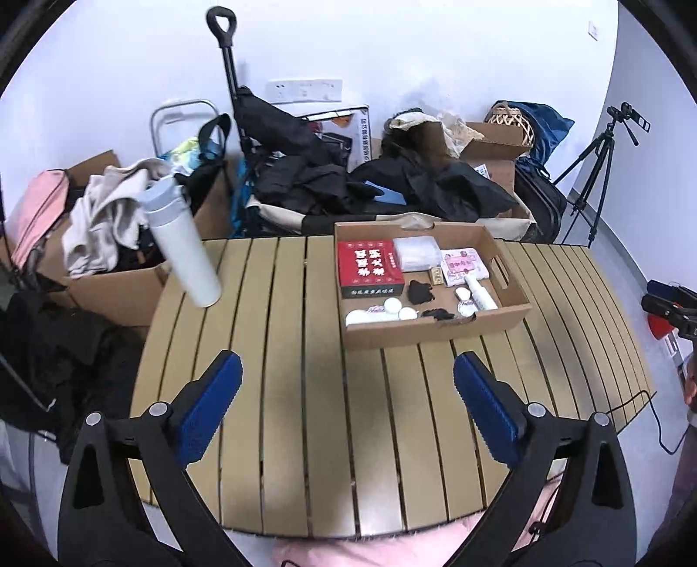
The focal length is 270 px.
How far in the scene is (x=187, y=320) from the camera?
0.398 m

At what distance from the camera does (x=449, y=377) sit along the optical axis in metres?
0.357

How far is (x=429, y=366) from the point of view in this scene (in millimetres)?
369

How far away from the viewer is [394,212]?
2.249 feet

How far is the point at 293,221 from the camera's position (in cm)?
58.7

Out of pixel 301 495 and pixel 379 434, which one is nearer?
pixel 301 495

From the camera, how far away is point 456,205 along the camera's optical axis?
21.58 inches

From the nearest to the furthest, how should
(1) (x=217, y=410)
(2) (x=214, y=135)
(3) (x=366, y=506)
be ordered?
(1) (x=217, y=410), (3) (x=366, y=506), (2) (x=214, y=135)

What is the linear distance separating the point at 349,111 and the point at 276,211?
425 mm

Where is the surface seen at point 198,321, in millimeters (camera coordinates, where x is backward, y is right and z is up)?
(-400, -248, -72)

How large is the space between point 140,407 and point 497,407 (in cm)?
45.5

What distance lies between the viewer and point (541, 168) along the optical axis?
766 millimetres

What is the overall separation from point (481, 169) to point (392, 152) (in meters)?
0.302

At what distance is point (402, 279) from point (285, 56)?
0.792 metres

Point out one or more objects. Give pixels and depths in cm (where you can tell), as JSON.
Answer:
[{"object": "trolley handle", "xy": [225, 44]}, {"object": "red box", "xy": [368, 265], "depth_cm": 44.8}, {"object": "tall white flask", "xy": [185, 244], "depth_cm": 32.5}, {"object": "shallow cardboard tray", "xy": [438, 335], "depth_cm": 37.3}, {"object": "slatted wooden table", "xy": [305, 415], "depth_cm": 32.2}, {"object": "pink pack", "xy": [463, 266], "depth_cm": 47.6}]

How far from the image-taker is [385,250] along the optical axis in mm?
463

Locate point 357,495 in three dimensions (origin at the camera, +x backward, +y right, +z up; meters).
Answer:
(-0.249, 0.014, -0.266)

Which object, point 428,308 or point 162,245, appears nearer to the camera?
point 162,245
